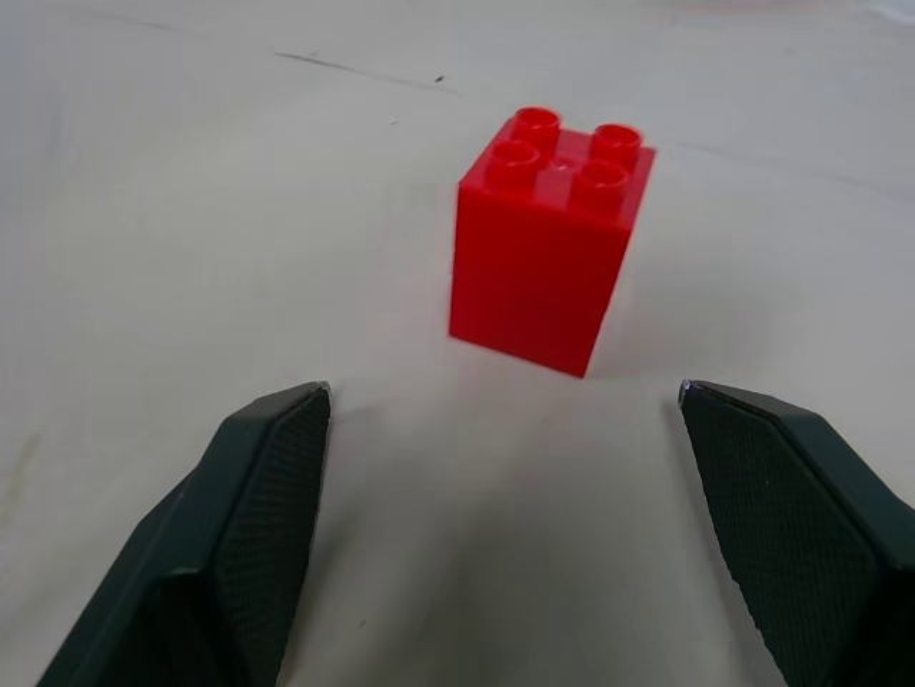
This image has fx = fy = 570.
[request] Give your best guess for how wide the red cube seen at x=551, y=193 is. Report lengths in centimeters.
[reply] A grasp on the red cube seen at x=551, y=193 requires a jaw opening of about 3.0cm.
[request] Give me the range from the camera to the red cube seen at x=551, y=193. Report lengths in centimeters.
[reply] The red cube seen at x=551, y=193 lies at roughly 9.5cm from the camera.
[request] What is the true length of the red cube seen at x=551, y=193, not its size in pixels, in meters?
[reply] Along its longest axis, the red cube seen at x=551, y=193 measures 0.044m.
